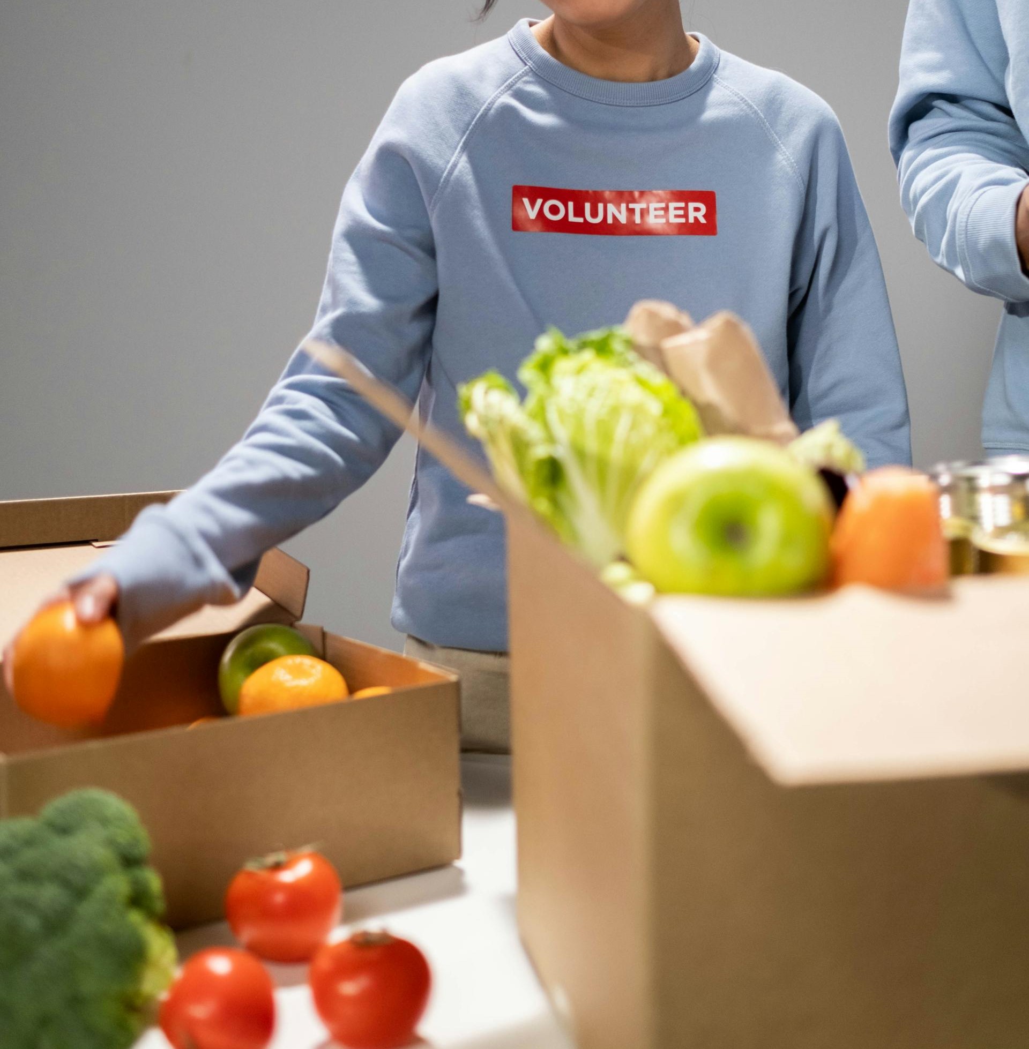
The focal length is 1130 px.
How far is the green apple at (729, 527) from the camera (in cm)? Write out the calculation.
Edge pixels: (628, 519), (833, 519)
True size ≈ 9.2 cm
Size in the image = 833 - 628 = 205 px
Depth = focal length × true size / size in the image = 1130 × 9.2 / 205 = 50.7 cm
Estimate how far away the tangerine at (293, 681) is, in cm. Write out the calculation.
Edge pixels: (238, 699), (345, 680)
True size ≈ 8.6 cm
Size in the image = √((345 - 238)² + (699 - 680)²) = 109 px
Depth = focal length × true size / size in the image = 1130 × 8.6 / 109 = 89.2 cm
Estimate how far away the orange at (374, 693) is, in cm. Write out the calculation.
Edge pixels: (350, 695), (391, 688)
True size ≈ 3.2 cm
Size in the image = √((391 - 350)² + (695 - 688)²) = 42 px
Depth = focal length × true size / size in the image = 1130 × 3.2 / 42 = 86.1 cm
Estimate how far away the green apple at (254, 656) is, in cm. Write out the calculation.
Edge pixels: (223, 704), (310, 641)
True size ≈ 9.7 cm
Size in the image = √((310 - 223)² + (704 - 641)²) = 107 px
Depth = focal length × true size / size in the image = 1130 × 9.7 / 107 = 102.4 cm
